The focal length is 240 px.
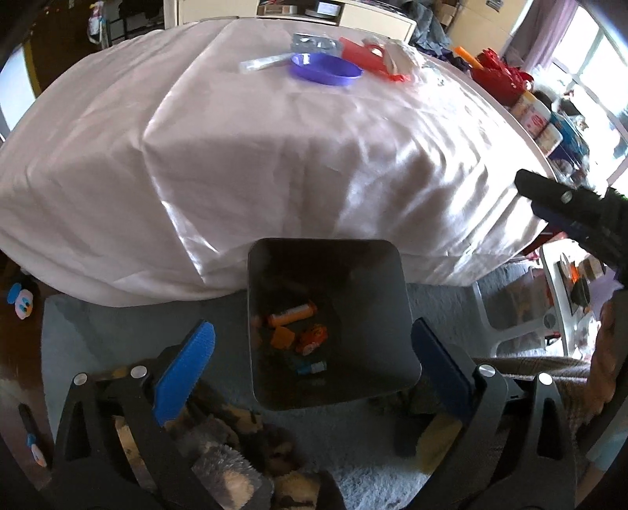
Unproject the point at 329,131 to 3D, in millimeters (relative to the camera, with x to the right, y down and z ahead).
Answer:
(10, -86, 156)

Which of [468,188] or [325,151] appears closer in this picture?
[325,151]

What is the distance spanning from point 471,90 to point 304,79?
425 millimetres

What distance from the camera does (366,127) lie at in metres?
0.17

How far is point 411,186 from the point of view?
206 mm

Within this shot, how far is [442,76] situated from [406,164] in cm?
36.4

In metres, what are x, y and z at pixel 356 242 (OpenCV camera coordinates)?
(0.053, -0.013, 0.300)

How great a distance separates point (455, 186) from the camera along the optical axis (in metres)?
0.21

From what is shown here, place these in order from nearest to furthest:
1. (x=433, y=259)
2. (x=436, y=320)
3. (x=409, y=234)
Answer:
(x=409, y=234) → (x=433, y=259) → (x=436, y=320)

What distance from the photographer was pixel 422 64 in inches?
8.16

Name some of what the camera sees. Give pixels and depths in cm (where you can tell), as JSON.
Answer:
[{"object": "desk", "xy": [275, 157], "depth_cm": 16.1}, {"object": "orange trash", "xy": [283, 337]}, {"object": "dark bin", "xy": [397, 314], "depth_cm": 27.4}]

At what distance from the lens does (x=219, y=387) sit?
14.60 inches

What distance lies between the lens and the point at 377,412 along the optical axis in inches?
15.81

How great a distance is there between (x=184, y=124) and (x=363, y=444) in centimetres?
56.2

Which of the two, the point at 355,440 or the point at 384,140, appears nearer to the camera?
the point at 384,140

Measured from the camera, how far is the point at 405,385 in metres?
0.24

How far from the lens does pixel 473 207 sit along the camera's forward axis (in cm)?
24.2

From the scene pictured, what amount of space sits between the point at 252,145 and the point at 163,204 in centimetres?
9.3
